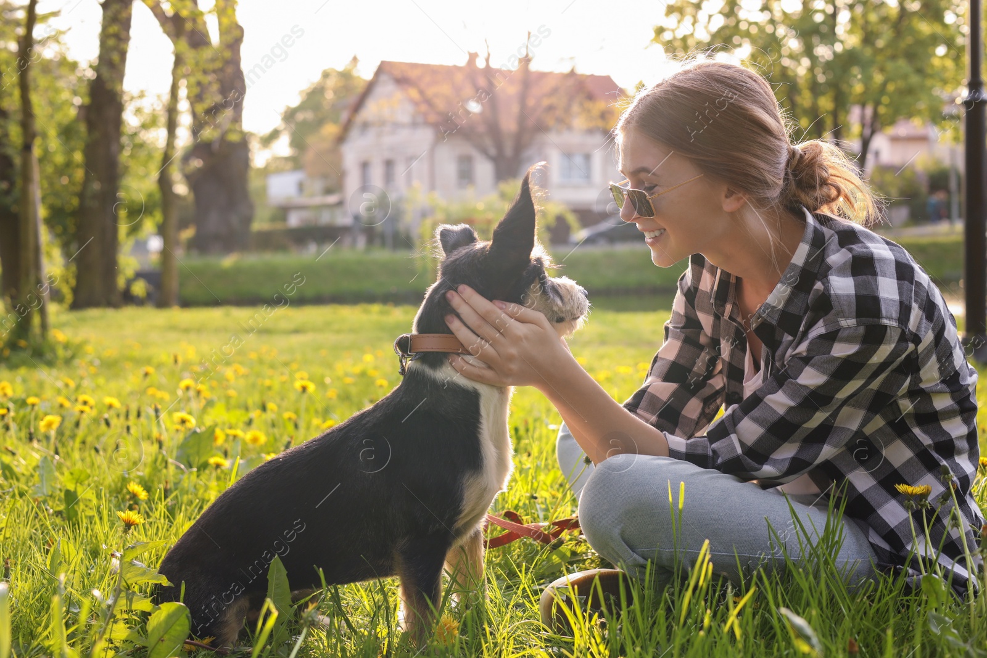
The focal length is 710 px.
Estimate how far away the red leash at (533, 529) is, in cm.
296.3
